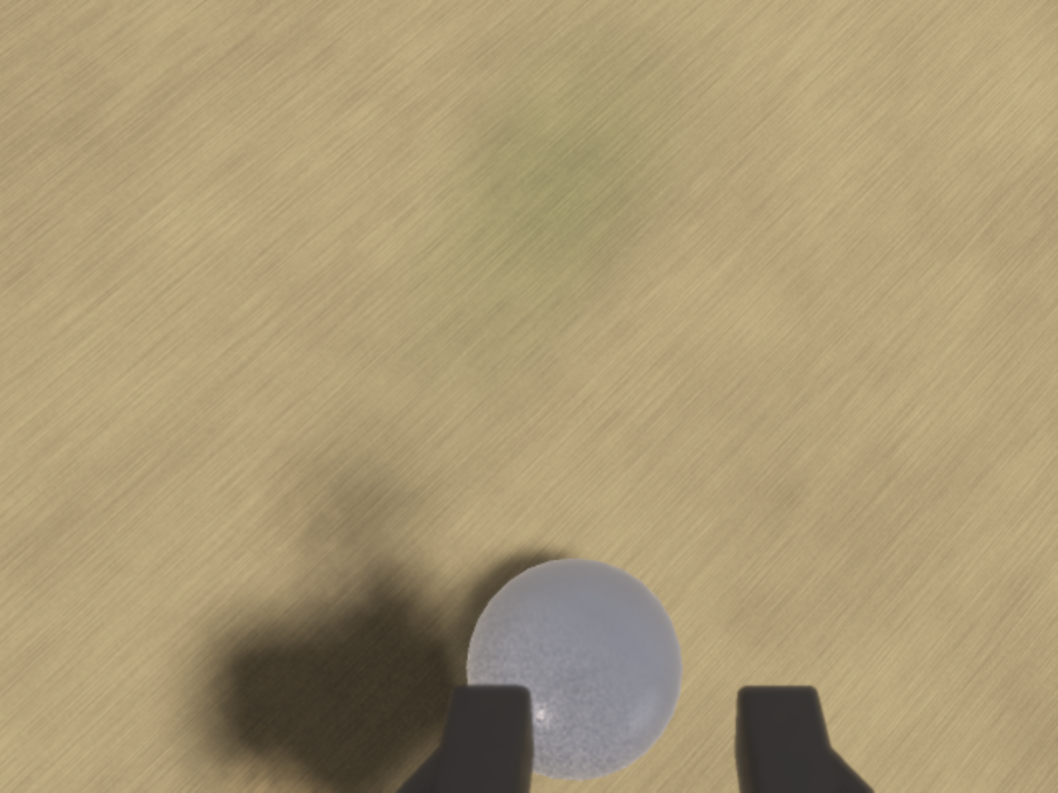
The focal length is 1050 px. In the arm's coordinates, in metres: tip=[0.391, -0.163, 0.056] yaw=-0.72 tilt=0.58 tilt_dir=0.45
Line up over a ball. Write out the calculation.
Ball: at (582, 663)
Spot straight below the gripper: (527, 635)
Error right in the picture ≈ 0.009 m
Error up in the picture ≈ -0.004 m
Picture right, in the arm's axes = (cos(yaw), sin(yaw)) = (cos(-0.72), sin(-0.72)) = (0.752, -0.659)
Picture up, in the arm's axes = (-sin(yaw), cos(yaw)) = (0.659, 0.752)
Move = error right × picture right + error up × picture up = 0.009 × (0.752, -0.659) + (-0.004) × (0.659, 0.752) = (0.004, -0.009) m
New position = tip + move = (0.391, -0.163) + (0.004, -0.009) = (0.395, -0.172) m
Length of the move = √(0.004² + (-0.009)²) = 0.010 m
Already lined up (within 0.02 m)? 0.010 < 0.02, so yes
